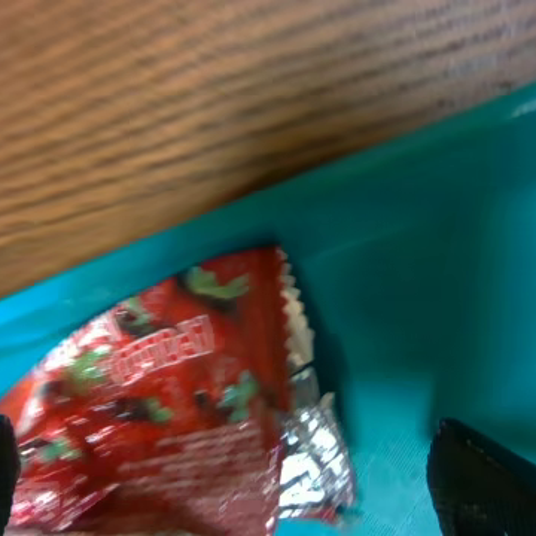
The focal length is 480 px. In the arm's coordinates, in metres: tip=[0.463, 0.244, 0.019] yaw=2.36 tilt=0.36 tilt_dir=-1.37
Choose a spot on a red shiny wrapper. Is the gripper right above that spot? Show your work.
Red shiny wrapper: pixel (180, 401)
Spot straight below the gripper: (224, 434)
Offset right in the picture ≈ -0.011 m
Offset up in the picture ≈ 0.004 m
Picture right, in the arm's axes = (cos(yaw), sin(yaw)) = (cos(2.36), sin(2.36)) = (-0.710, 0.704)
Picture up, in the arm's axes = (-sin(yaw), cos(yaw)) = (-0.704, -0.710)
Move = offset right × picture right + offset up × picture up = -0.011 × (-0.710, 0.704) + 0.004 × (-0.704, -0.710) = (0.005, -0.011) m
Goal = tip + move = (0.463, 0.244) + (0.005, -0.011) = (0.468, 0.233) m
Distance to move = √(0.005² + (-0.011)²) = 0.012 m
Lined up (within 0.02 m)? 0.012 < 0.02, so yes
